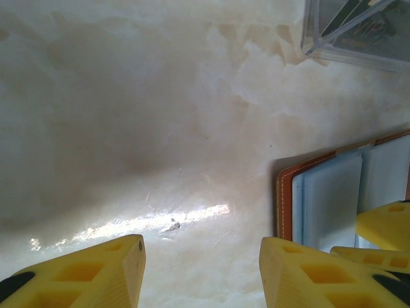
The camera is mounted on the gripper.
- Which of the wallet seen at [327, 199] and the tray seen at [346, 48] sits nearer to my fingertips?
- The wallet
